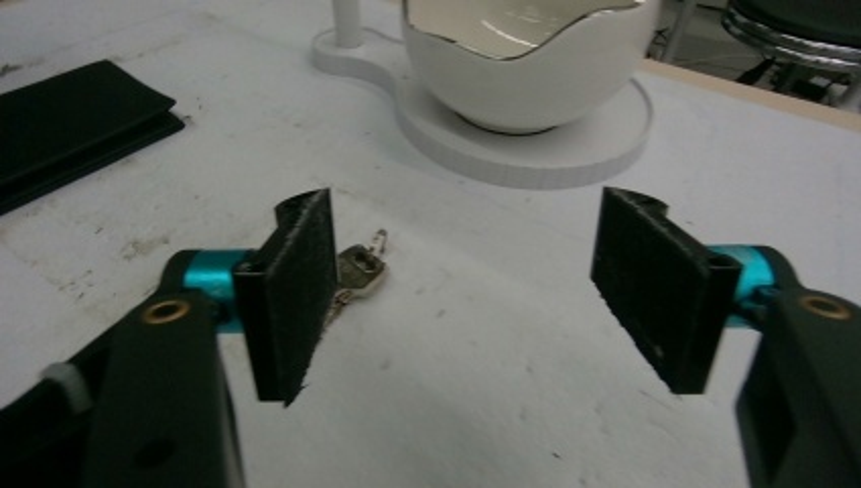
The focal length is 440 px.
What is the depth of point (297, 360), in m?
0.09
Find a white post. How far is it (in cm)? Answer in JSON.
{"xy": [346, 39], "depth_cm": 33.2}
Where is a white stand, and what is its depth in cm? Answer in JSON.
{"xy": [581, 153], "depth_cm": 24.9}
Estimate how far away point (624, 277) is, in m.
0.10
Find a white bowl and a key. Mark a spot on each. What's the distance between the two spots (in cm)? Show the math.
White bowl: at (520, 62), depth: about 19.8 cm
Key: at (362, 269), depth: about 19.6 cm
Difference across the image: about 11.7 cm
Depth difference = 19.8 - 19.6 = 0.2 cm
Distance = sqrt(difference across the image^2 + depth difference^2) = sqrt(11.7^2 + 0.2^2) = 11.7 cm
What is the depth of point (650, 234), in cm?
9.0
